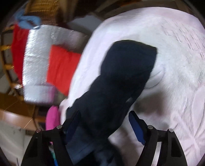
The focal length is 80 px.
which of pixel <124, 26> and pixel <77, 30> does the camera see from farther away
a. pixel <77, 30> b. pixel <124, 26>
a
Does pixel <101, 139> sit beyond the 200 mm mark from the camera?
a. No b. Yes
a
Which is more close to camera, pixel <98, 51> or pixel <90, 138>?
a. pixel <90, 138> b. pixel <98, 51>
a
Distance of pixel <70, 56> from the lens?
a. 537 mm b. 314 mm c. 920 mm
a
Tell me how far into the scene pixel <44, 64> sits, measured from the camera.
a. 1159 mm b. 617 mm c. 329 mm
b
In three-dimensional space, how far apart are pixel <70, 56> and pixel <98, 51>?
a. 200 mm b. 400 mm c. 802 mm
b
